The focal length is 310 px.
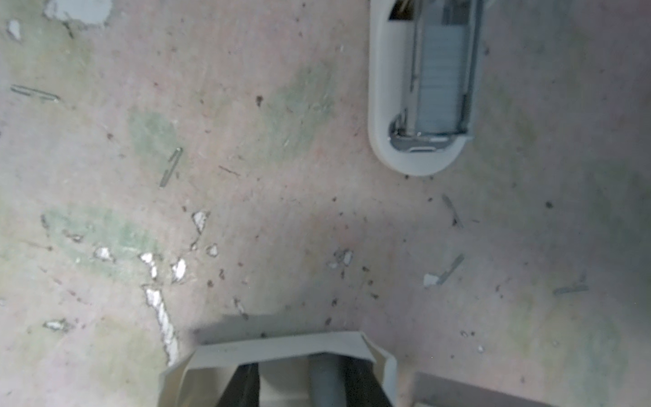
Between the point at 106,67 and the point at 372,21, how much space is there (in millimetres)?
75

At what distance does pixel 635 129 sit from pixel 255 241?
126 millimetres

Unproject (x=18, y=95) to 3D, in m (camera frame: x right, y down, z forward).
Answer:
(-0.084, -0.028, 0.076)

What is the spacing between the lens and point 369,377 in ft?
0.280

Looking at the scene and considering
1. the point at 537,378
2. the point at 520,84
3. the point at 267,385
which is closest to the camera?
the point at 267,385

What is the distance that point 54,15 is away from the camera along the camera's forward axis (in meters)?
0.074

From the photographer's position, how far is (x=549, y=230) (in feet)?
0.358

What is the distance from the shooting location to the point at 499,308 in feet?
0.366

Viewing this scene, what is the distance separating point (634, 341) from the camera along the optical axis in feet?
0.404

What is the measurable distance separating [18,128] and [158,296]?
2.33 inches

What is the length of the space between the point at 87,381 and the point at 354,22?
13.2 cm

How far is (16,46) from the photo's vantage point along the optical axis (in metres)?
0.074

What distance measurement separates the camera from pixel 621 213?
0.368 ft

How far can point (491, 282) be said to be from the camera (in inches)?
4.30

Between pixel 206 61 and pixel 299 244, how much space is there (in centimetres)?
5.7

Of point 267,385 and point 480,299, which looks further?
point 480,299

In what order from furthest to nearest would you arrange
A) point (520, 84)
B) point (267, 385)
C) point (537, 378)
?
point (537, 378)
point (520, 84)
point (267, 385)

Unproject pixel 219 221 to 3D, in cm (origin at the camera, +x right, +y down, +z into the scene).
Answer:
(-3.3, 0.5, 9.1)

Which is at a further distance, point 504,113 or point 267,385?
point 504,113

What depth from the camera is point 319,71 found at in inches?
3.47

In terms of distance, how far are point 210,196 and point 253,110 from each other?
2.7 cm

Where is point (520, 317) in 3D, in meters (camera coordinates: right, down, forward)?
(0.066, 0.036, 0.114)

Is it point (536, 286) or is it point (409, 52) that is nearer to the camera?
point (409, 52)
